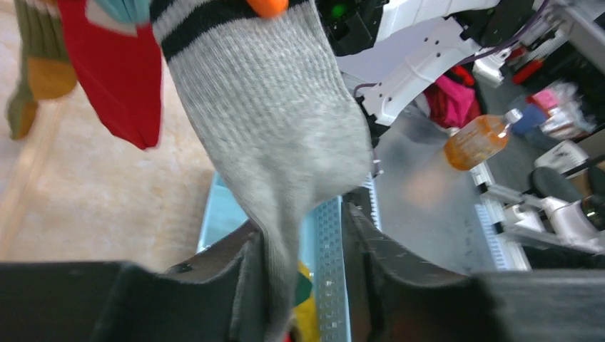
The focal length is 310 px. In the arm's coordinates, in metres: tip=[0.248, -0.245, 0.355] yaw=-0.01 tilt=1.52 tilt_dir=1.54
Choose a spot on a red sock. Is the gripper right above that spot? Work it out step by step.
Red sock: at (114, 53)
Spot straight below the gripper: (206, 329)
Error right in the picture: about -0.137 m
Error up in the picture: about 0.141 m
Picture right, in the arm's axes = (cos(yaw), sin(yaw)) = (cos(-0.01), sin(-0.01)) = (1.000, -0.010)
Picture up, in the arm's axes = (-sin(yaw), cos(yaw)) = (0.010, 1.000)
Move = error right * picture right + error up * picture up = -0.137 * (1.000, -0.010) + 0.141 * (0.010, 1.000) = (-0.136, 0.142) m
New position = tip + move = (0.248, -0.245) + (-0.136, 0.142) = (0.112, -0.103) m
Length of the move = sqrt((-0.136)^2 + 0.142^2) = 0.197 m
Lined up (within 0.02 m)? 0.197 >= 0.02, so no
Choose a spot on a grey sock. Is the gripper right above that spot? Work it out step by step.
Grey sock: at (276, 117)
Spot straight below the gripper: (206, 329)
Error right in the picture: about -0.029 m, after correcting for the viewing angle (in raw pixels, the point is right of the landing spot)
Error up in the picture: about 0.014 m
Picture right, in the arm's axes = (cos(yaw), sin(yaw)) = (cos(-0.01), sin(-0.01)) = (1.000, -0.010)
Picture up, in the arm's axes = (-sin(yaw), cos(yaw)) = (0.010, 1.000)
Move = error right * picture right + error up * picture up = -0.029 * (1.000, -0.010) + 0.014 * (0.010, 1.000) = (-0.029, 0.014) m
New position = tip + move = (0.248, -0.245) + (-0.029, 0.014) = (0.219, -0.231) m
Length of the move = sqrt((-0.029)^2 + 0.014^2) = 0.032 m
Lined up (within 0.02 m)? 0.032 >= 0.02, so no
